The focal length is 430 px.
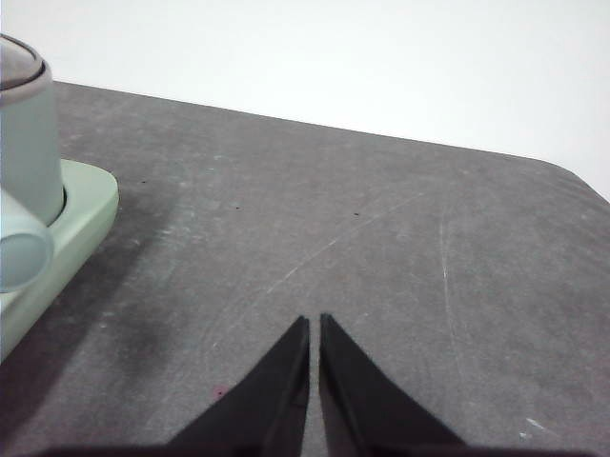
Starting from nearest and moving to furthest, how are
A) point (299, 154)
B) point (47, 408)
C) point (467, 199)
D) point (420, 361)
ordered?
point (47, 408) → point (420, 361) → point (467, 199) → point (299, 154)

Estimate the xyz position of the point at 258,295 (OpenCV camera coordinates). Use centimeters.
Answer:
(-4.1, 5.2, 32.7)

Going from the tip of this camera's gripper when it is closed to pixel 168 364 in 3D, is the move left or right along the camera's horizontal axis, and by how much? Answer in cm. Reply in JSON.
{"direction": "left", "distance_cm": 8.8}

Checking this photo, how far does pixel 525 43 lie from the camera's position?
621mm

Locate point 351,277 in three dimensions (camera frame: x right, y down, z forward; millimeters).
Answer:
(33, 43, 364)

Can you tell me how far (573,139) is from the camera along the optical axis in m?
0.680

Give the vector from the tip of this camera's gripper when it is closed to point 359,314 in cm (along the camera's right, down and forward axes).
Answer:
(3.5, 3.7, 20.2)

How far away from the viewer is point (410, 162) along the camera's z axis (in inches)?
24.70

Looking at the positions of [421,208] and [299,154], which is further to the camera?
[299,154]

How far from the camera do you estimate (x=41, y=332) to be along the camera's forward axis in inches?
10.44

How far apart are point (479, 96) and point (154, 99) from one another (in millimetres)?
506

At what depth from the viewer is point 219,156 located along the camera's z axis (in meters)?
0.536

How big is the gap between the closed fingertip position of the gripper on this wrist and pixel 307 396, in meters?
0.018

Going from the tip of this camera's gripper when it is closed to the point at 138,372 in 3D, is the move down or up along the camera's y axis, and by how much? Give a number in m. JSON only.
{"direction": "down", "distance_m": 0.056}

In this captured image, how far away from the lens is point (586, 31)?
0.606 meters

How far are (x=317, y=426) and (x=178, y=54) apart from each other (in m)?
0.597

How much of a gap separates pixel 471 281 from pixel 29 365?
1.105ft

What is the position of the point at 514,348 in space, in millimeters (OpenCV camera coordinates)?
(149, 90, 320)

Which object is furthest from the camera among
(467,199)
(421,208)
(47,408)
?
(467,199)

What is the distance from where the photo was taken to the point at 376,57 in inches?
25.36

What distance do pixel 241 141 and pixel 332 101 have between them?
0.175 m

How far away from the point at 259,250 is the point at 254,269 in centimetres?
2.8

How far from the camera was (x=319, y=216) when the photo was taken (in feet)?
1.463

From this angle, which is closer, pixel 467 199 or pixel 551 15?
pixel 467 199

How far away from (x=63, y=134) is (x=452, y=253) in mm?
464

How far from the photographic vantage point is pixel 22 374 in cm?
23.8

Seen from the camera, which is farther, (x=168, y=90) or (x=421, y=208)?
(x=168, y=90)
